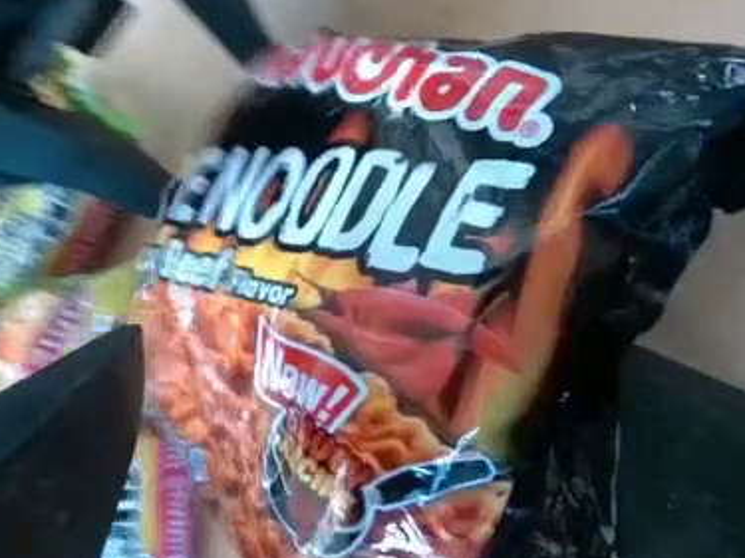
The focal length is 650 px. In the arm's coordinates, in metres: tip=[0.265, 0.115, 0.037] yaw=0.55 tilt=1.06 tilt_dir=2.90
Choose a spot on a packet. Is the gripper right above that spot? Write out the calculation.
Packet: pixel (438, 215)
Where the gripper would land: (348, 354)
Error right in the image ≈ 0.027 m
Error up in the image ≈ 0.015 m
Image right, in the arm's axes = (cos(yaw), sin(yaw)) = (cos(0.55), sin(0.55)) = (0.853, 0.523)
Image up, in the arm's axes = (-sin(yaw), cos(yaw)) = (-0.523, 0.853)
Move = error right × image right + error up × image up = 0.027 × (0.853, 0.523) + 0.015 × (-0.523, 0.853) = (0.015, 0.027) m
Target = tip + move = (0.265, 0.115) + (0.015, 0.027) = (0.280, 0.142) m
Distance to move = √(0.015² + 0.027²) = 0.031 m
Lined up (within 0.02 m)? 0.031 ≥ 0.02, so no
